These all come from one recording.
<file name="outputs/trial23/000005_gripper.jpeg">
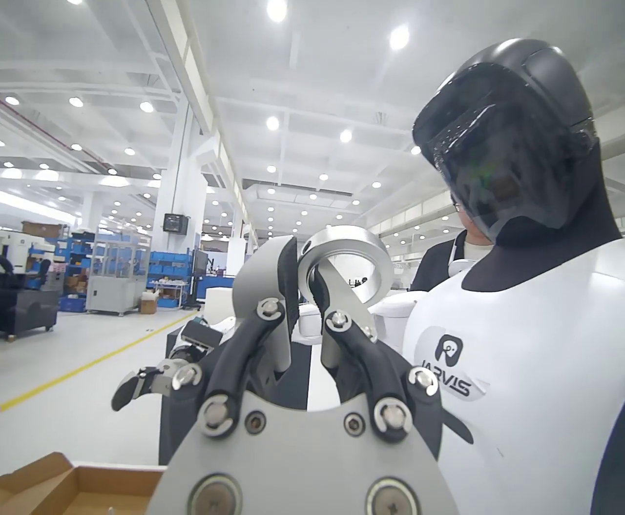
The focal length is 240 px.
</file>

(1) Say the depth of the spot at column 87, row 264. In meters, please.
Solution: 5.59 m.
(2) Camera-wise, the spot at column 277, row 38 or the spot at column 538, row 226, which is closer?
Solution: The spot at column 538, row 226.
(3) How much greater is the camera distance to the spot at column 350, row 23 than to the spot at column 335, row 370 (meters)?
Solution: 3.61 m.
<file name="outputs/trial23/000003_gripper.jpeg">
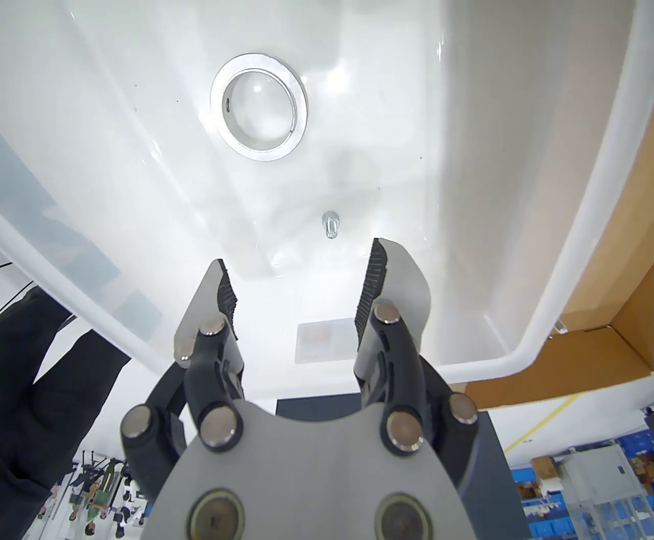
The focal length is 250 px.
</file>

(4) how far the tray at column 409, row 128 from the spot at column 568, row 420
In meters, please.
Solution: 4.39 m.
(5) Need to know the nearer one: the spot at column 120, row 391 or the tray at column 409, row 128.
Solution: The tray at column 409, row 128.
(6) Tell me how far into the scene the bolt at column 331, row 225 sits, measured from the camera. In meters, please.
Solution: 0.17 m.
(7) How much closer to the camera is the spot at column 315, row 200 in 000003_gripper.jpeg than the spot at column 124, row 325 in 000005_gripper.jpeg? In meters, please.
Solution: 4.44 m.
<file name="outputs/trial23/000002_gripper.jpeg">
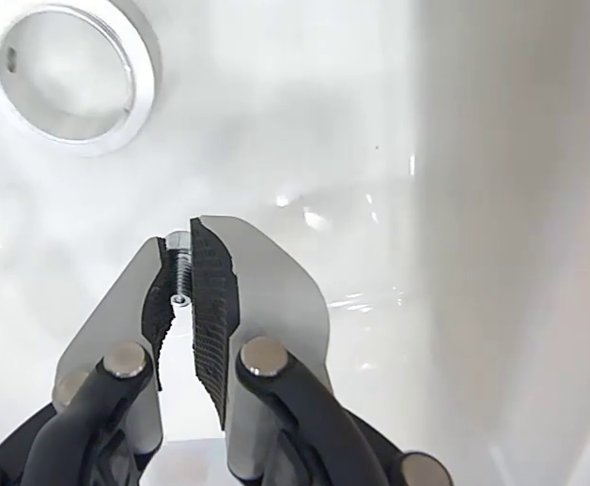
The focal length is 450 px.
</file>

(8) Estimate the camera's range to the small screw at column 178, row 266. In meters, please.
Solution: 0.12 m.
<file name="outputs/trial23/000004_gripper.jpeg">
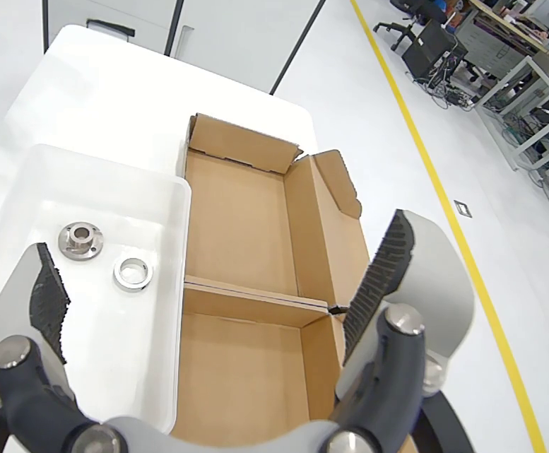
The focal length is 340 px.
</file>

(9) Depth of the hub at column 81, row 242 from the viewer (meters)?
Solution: 0.40 m.
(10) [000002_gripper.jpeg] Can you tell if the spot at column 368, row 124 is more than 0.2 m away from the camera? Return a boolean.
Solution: False
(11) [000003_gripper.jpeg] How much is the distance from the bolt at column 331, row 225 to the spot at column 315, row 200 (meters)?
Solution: 0.02 m.
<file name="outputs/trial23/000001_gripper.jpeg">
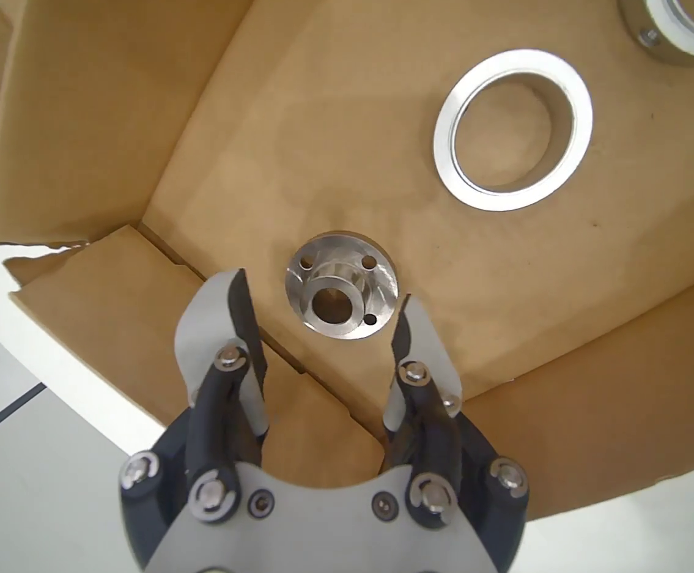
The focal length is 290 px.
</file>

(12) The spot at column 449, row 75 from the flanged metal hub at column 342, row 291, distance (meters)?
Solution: 0.09 m.
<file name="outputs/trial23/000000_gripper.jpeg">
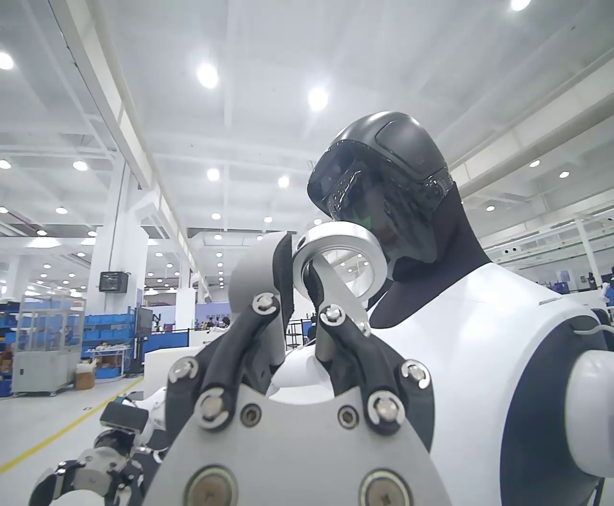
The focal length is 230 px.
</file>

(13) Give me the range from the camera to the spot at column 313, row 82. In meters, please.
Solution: 4.30 m.
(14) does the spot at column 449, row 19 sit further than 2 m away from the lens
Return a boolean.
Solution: True
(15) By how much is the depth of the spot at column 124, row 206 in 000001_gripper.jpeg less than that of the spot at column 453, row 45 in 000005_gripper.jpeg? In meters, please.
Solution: 3.60 m.
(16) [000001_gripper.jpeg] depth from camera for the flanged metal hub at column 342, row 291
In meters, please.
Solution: 0.13 m.
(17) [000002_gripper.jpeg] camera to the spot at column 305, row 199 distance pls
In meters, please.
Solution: 0.16 m.
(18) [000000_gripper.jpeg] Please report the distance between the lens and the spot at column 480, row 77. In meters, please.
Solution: 4.15 m.
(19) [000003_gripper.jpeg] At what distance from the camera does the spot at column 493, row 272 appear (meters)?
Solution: 0.13 m.
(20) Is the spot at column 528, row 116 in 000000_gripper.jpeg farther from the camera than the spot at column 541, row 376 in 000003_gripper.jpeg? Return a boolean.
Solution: True
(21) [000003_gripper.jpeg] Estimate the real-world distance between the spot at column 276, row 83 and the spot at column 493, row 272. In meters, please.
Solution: 0.15 m.
